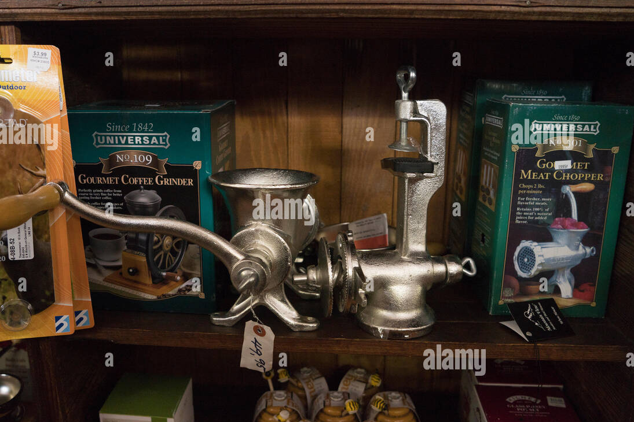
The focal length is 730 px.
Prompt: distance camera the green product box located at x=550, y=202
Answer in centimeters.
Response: About 68.9 centimeters.

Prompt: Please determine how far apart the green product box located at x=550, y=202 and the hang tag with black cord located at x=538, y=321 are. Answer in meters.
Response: Best guess: 0.112 meters.

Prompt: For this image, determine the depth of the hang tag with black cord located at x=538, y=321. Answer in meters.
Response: Its depth is about 0.689 meters.

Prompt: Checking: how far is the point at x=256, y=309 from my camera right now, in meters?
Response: The camera is 0.731 meters from the point at x=256, y=309.

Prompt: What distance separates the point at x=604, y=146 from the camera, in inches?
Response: That's 26.5 inches.

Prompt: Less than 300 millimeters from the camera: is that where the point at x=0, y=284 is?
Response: no

